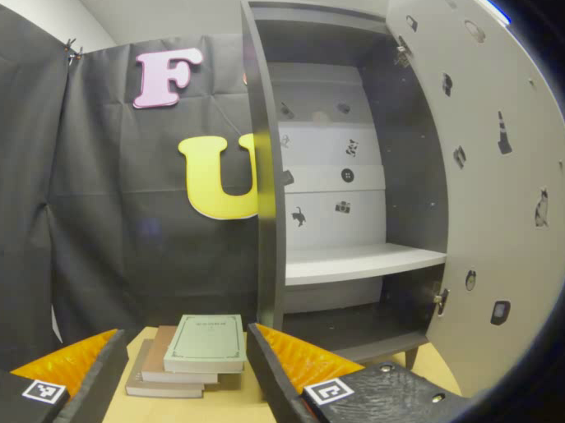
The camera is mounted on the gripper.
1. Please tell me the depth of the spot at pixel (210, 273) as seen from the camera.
about 85.2 cm
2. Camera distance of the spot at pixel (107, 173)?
about 79.4 cm
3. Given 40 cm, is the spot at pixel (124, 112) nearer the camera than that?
no
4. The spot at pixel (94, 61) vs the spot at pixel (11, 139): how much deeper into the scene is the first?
about 31.4 cm
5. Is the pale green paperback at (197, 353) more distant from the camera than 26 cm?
yes
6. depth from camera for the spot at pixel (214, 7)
about 174.0 cm
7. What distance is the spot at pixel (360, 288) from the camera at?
about 74.4 cm
